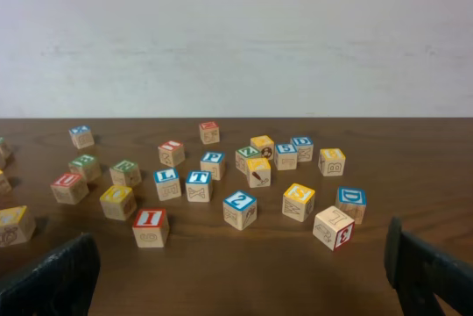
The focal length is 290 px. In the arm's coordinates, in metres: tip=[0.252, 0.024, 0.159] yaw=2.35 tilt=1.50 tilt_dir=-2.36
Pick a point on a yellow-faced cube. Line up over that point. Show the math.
Yellow-faced cube: at (11, 227)
Spot straight below the gripper: below the picture
Gap right in the picture ≈ -0.259 m
Gap up in the picture ≈ 0.167 m
Picture right, in the arm's axes = (cos(yaw), sin(yaw)) = (cos(2.35), sin(2.35)) = (-0.703, 0.711)
Picture up, in the arm's axes = (-sin(yaw), cos(yaw)) = (-0.711, -0.703)
Move = gap right × picture right + gap up × picture up = -0.259 × (-0.703, 0.711) + 0.167 × (-0.711, -0.703) = (0.063, -0.302) m
Goal = tip + move = (0.252, 0.024) + (0.063, -0.302) = (0.315, -0.278) m
Distance to move = √(0.063² + (-0.302)²) = 0.309 m
Lined up before moving (within 0.02 m)? 0.309 ≥ 0.02, so no
